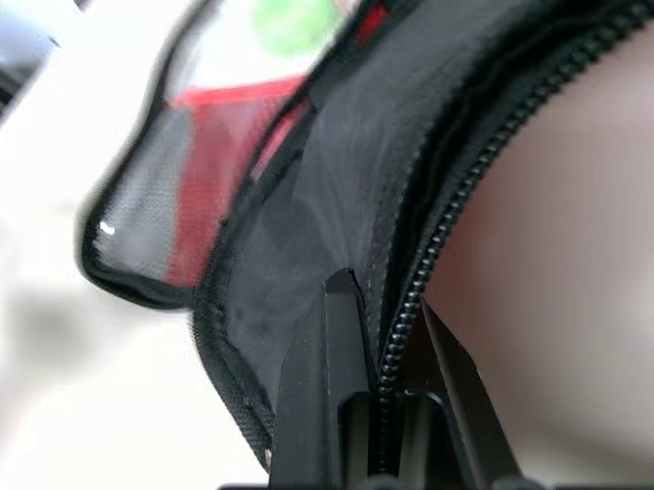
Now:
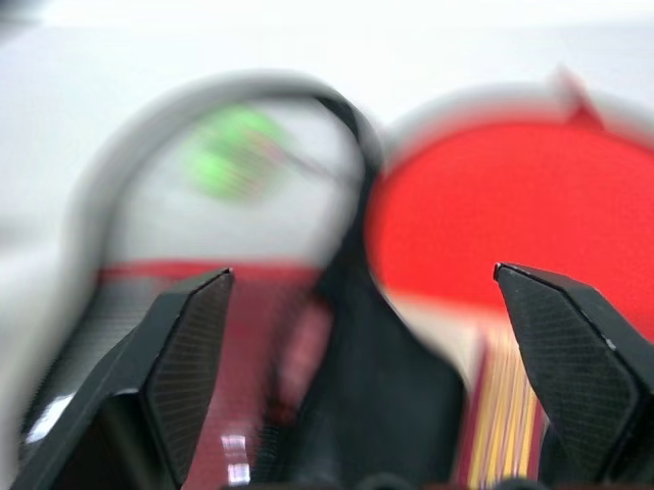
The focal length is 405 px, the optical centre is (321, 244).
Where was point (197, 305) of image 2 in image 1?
on the gripper
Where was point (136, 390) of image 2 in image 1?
on the gripper
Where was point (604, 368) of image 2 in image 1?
on the gripper
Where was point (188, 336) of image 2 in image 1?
on the gripper
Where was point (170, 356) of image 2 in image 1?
on the gripper
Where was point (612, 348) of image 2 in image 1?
on the gripper
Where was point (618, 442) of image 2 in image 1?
on the gripper
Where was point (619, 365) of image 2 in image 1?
on the gripper
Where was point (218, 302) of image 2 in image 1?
on the gripper
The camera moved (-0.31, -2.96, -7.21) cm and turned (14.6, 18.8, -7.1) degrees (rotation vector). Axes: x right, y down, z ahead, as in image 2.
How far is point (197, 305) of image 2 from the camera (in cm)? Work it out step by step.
Match in image 1: it moves with the camera, so can't triangulate
Estimated depth ≈ 8.1 cm
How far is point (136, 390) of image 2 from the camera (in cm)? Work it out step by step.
Match in image 1: it moves with the camera, so can't triangulate
Estimated depth ≈ 5.9 cm
